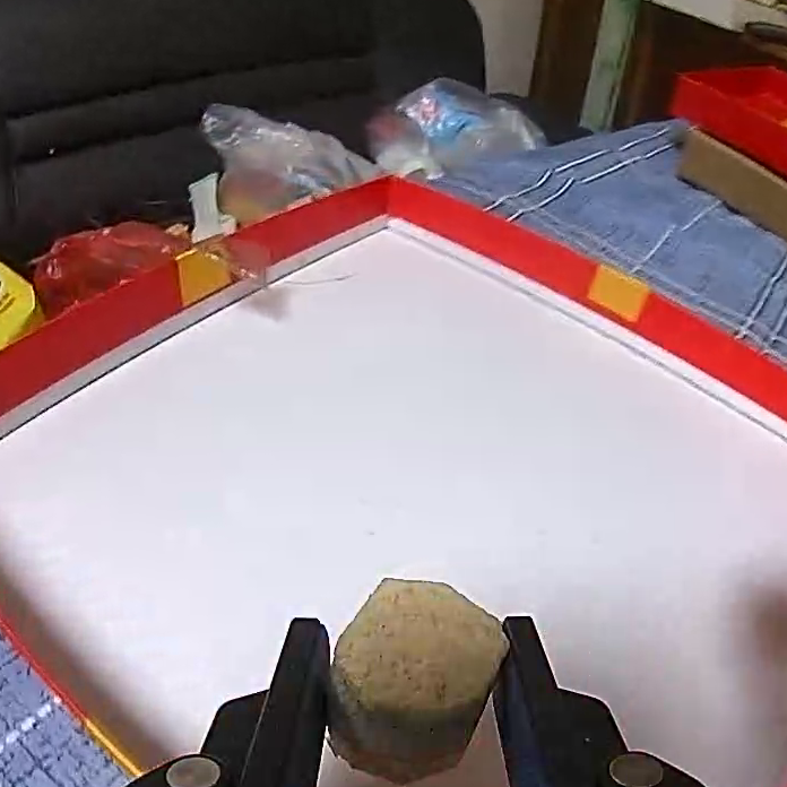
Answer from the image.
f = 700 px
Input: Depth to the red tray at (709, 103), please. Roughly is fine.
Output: roughly 17 inches
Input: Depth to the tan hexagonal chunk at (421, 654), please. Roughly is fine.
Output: roughly 4 inches
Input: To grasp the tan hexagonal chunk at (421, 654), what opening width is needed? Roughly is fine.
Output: roughly 1 inch
